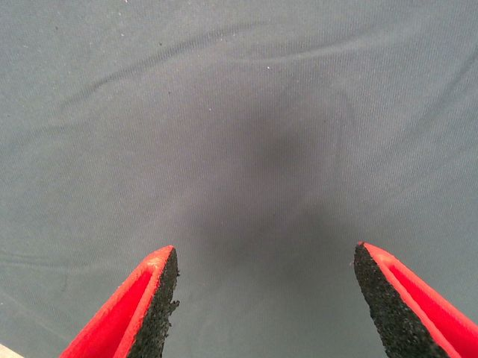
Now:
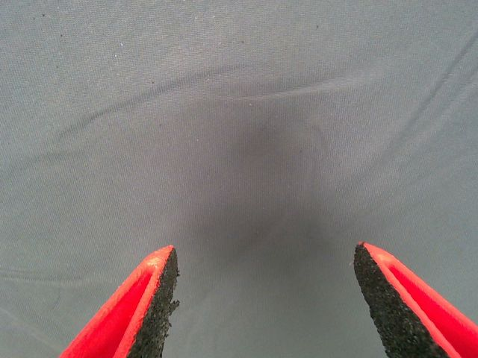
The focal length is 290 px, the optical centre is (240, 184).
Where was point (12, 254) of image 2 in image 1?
[16, 238]
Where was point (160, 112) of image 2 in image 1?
[169, 78]
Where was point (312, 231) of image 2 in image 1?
[337, 212]
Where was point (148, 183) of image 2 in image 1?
[157, 158]
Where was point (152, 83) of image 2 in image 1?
[160, 45]
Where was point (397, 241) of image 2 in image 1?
[432, 224]
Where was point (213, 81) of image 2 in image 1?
[227, 41]
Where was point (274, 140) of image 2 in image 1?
[295, 109]
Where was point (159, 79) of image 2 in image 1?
[167, 40]
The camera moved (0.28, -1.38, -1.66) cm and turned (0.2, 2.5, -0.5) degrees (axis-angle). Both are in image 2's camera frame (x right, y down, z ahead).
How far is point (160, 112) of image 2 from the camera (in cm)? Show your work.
In image 1: (169, 78)
Lens distortion: small
Corrected for the turn = (169, 78) rotated by (-0.2, -2.5, 0.5) degrees = (156, 77)
Parallax in y = 77 − 112 = -35 px
Pixels from centre = 77 − 184 = -107 px
Depth = (focal length × move down − pixels from centre × move ahead) ÷ parallax = (290 × (-1.38) − (-107) × (-1.66)) ÷ (-35) = (-400.2 − 177.62) ÷ (-35) = -577.82 ÷ (-35) = 16.5 cm
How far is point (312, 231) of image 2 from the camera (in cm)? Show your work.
In image 1: (337, 212)
Lens distortion: small
Corrected for the turn = (337, 212) rotated by (-0.2, -2.5, 0.5) degrees = (323, 213)
Parallax in y = 213 − 231 = -18 px
Pixels from centre = 213 − 184 = 29 px
Depth = (focal length × move down − pixels from centre × move ahead) ÷ parallax = (290 × (-1.38) − 29 × (-1.66)) ÷ (-18) = (-400.2 − (-48.14)) ÷ (-18) = -352.06 ÷ (-18) = 19.6 cm
